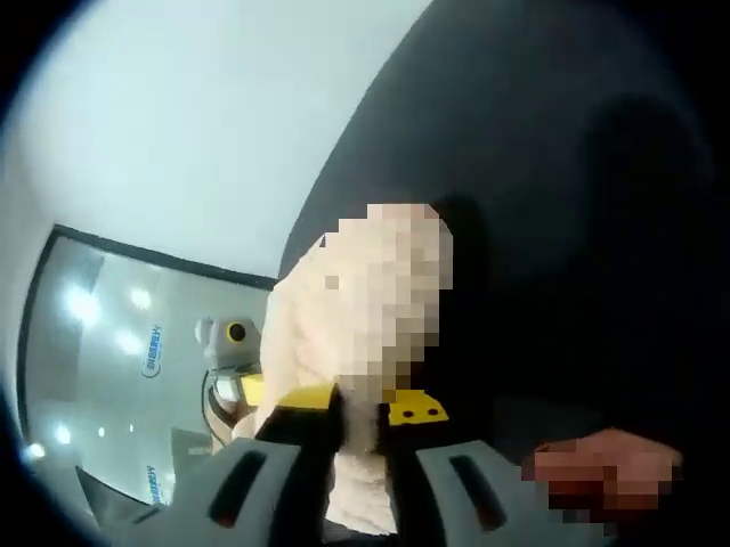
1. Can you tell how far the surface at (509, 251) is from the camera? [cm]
11.1
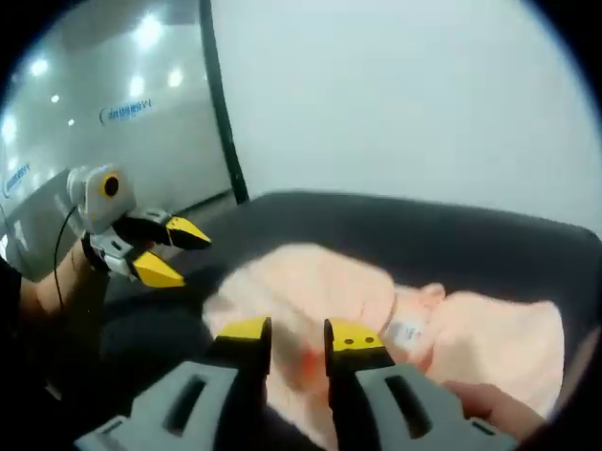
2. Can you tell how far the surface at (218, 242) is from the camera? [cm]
45.2
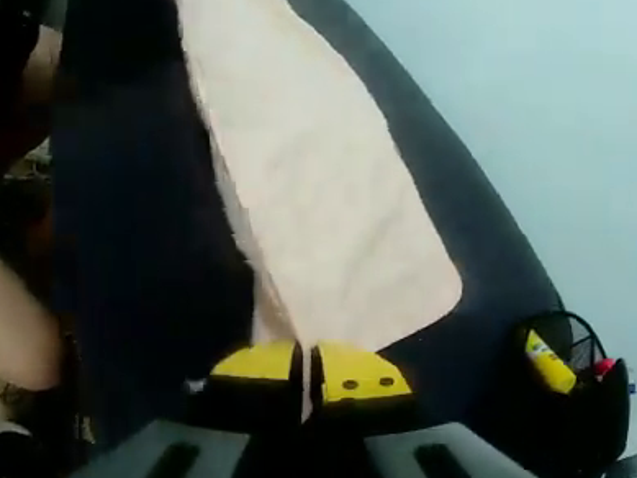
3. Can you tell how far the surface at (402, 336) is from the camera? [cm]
27.4
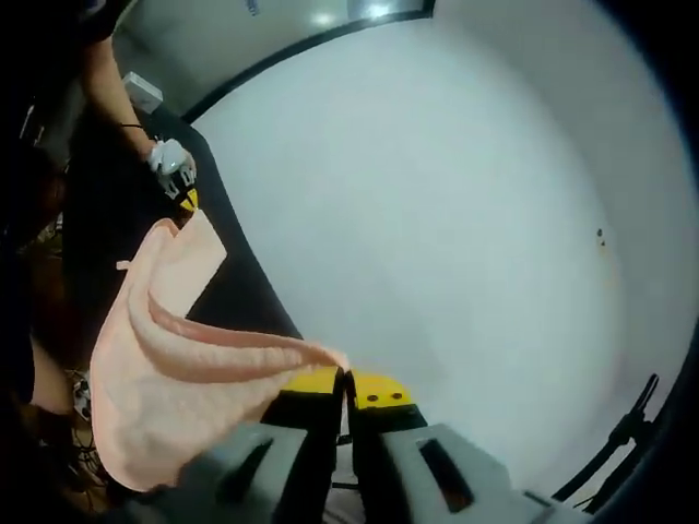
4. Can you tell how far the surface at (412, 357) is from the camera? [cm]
77.8
